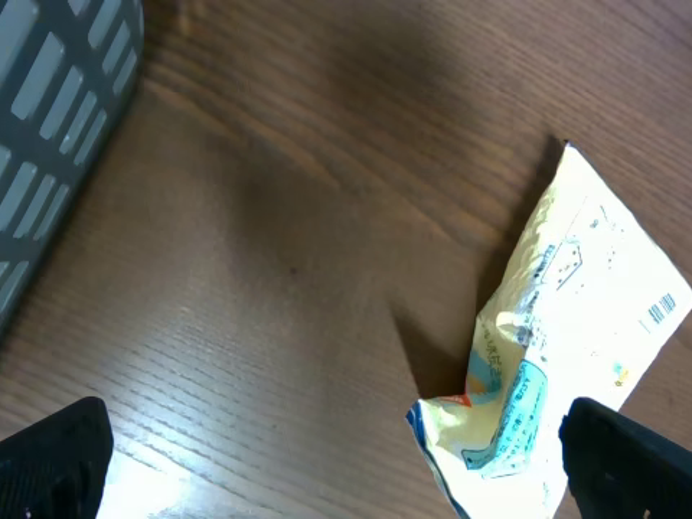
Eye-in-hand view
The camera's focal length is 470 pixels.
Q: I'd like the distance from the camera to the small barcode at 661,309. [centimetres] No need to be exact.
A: 27 cm or so.
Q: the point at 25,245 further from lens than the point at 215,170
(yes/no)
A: No
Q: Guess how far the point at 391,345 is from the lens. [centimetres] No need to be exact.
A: 27 cm.
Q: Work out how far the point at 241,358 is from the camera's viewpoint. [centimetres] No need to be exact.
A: Close to 26 cm.
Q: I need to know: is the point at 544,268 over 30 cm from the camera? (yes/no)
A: No
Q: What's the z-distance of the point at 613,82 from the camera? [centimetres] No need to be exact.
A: It's 32 cm away.
